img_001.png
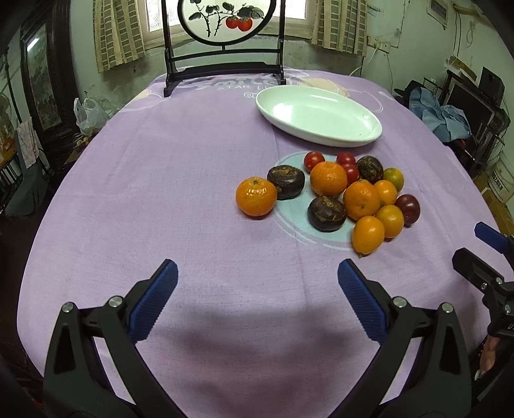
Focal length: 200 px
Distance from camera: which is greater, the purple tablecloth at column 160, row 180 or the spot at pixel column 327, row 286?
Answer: The purple tablecloth at column 160, row 180 is more distant.
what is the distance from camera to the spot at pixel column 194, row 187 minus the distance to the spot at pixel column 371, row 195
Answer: The spot at pixel column 194, row 187 is farther by 4.7 cm.
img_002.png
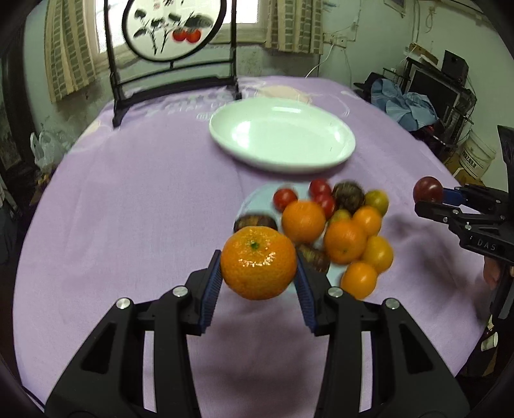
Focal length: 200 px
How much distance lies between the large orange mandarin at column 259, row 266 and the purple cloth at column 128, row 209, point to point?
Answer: Looks like 21.2 cm.
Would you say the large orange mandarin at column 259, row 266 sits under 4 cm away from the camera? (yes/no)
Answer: No.
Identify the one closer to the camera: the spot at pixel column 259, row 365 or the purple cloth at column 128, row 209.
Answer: The spot at pixel column 259, row 365, I think.
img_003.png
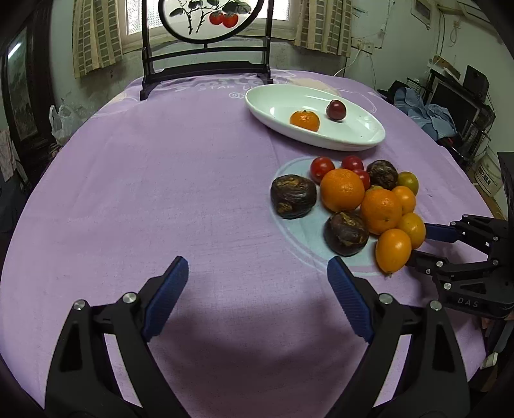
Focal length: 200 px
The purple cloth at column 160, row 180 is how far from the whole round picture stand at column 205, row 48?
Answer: That's roughly 44.0 cm.
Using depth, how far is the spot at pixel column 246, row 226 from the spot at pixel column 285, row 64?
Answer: That's roughly 118.5 cm.
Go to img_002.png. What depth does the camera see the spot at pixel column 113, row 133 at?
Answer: Roughly 35.3 cm from the viewpoint.
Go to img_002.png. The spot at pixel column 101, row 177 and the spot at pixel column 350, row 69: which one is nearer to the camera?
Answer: It's the spot at pixel column 101, row 177.
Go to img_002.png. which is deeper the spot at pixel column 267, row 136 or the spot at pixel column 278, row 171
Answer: The spot at pixel column 267, row 136 is further.
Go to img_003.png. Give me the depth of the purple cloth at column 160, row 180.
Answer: Somewhere near 20.0 cm.
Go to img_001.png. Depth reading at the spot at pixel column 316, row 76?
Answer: I'd say 53.9 cm.
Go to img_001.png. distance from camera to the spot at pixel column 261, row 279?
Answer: Somewhere near 16.7 cm.
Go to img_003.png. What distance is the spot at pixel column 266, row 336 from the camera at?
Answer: 11.0 cm or so.
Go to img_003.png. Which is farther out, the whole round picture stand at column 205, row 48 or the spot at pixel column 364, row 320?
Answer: The whole round picture stand at column 205, row 48 is the farther one.
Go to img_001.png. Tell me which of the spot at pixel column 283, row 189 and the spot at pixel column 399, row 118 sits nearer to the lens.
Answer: The spot at pixel column 283, row 189 is nearer the lens.
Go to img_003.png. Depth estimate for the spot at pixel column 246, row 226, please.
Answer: 17.2 cm, roughly.
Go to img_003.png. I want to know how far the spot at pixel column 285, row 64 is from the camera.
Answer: 96.2 cm.
